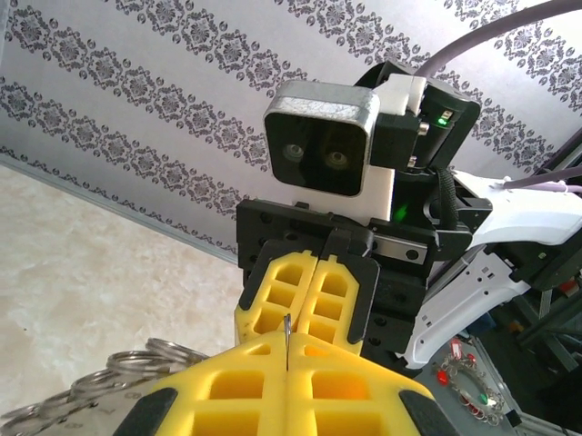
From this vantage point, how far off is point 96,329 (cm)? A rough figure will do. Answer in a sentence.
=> The distance between the lens and point 96,329 is 47 centimetres.
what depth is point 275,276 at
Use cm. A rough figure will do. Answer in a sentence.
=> The distance between the lens and point 275,276 is 15 centimetres.
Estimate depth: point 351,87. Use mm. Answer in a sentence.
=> The depth of point 351,87 is 139 millimetres.
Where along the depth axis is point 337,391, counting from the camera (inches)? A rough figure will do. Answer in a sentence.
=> The estimated depth of point 337,391 from the camera is 3 inches.
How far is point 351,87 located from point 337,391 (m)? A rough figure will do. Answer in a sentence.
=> Measured point to point, point 351,87 and point 337,391 are 0.11 metres apart.
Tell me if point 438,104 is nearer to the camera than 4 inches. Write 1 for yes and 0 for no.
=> 0
